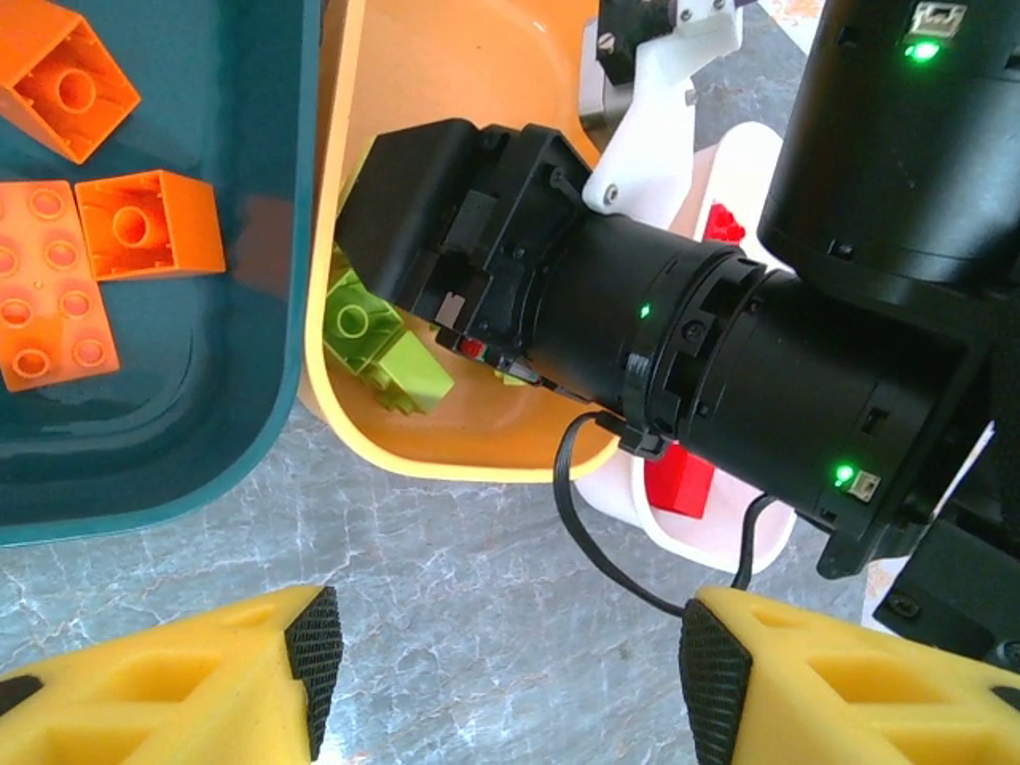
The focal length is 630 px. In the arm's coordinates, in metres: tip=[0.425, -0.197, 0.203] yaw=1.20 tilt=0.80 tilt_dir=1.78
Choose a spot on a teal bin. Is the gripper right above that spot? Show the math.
Teal bin: pixel (133, 447)
Going straight down, the gripper lands at: (248, 488)
Gap right in the picture ≈ -0.022 m
Gap up in the picture ≈ 0.009 m
Picture right, in the arm's axes = (cos(yaw), sin(yaw)) = (cos(1.20), sin(1.20)) = (0.362, 0.932)
Picture up, in the arm's axes = (-sin(yaw), cos(yaw)) = (-0.932, 0.362)
Move = gap right × picture right + gap up × picture up = -0.022 × (0.362, 0.932) + 0.009 × (-0.932, 0.362) = (-0.016, -0.017) m
New position = tip + move = (0.425, -0.197) + (-0.016, -0.017) = (0.409, -0.214) m
Length of the move = √((-0.016)² + (-0.017)²) = 0.023 m
Lined up (within 0.02 m)? 0.023 ≥ 0.02, so no
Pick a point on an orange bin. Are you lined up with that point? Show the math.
Orange bin: pixel (405, 64)
Going straight down, the gripper lands at: (248, 488)
Gap right in the picture ≈ 0.091 m
Gap up in the picture ≈ 0.171 m
Picture right, in the arm's axes = (cos(yaw), sin(yaw)) = (cos(1.20), sin(1.20)) = (0.362, 0.932)
Picture up, in the arm's axes = (-sin(yaw), cos(yaw)) = (-0.932, 0.362)
Move = gap right × picture right + gap up × picture up = 0.091 × (0.362, 0.932) + 0.171 × (-0.932, 0.362) = (-0.126, 0.147) m
New position = tip + move = (0.425, -0.197) + (-0.126, 0.147) = (0.299, -0.050) m
Length of the move = √((-0.126)² + 0.147²) = 0.194 m
Lined up (within 0.02 m)? 0.194 ≥ 0.02, so no
